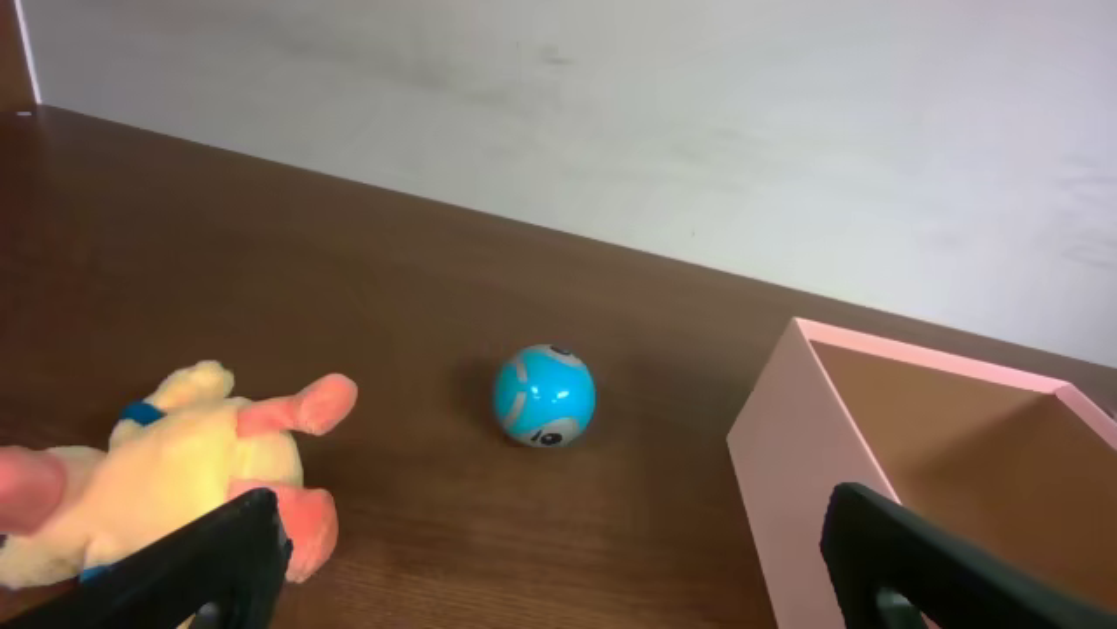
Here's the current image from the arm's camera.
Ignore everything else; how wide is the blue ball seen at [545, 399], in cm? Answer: roughly 5.7 cm
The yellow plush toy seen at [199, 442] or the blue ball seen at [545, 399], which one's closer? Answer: the yellow plush toy
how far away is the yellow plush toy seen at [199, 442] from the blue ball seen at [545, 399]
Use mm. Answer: roughly 161 mm
